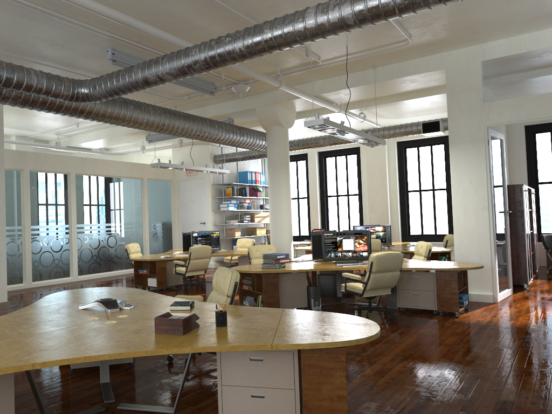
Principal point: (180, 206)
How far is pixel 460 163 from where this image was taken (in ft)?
27.6

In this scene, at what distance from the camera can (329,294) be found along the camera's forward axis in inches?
368

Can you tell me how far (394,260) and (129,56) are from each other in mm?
5299

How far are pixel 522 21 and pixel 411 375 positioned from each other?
6.05m

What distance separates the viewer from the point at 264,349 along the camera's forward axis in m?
3.06

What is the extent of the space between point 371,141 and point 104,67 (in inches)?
199

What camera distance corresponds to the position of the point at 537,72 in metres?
9.88

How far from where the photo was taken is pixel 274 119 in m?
10.9

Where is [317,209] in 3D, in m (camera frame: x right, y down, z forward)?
(4.98, 0.11, 17.35)

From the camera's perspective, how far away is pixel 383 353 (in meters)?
5.35

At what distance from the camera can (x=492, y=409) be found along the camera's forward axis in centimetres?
372

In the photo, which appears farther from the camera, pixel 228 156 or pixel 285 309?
pixel 228 156

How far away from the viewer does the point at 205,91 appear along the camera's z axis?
9.79m

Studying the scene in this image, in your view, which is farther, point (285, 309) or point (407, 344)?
point (407, 344)

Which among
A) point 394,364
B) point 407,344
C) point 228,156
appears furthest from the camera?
point 228,156

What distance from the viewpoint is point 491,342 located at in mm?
5639

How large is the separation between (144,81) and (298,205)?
12922 millimetres

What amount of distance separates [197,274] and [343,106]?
5.22m

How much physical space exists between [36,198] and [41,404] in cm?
956

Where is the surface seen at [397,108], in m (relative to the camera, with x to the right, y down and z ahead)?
(5.87, -2.68, 12.95)

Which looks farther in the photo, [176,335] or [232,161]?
[232,161]

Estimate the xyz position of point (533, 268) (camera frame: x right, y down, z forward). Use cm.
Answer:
(820, 143, 1108)

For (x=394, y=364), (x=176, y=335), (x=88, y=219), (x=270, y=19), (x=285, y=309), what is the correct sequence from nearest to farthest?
(x=176, y=335) → (x=285, y=309) → (x=394, y=364) → (x=270, y=19) → (x=88, y=219)
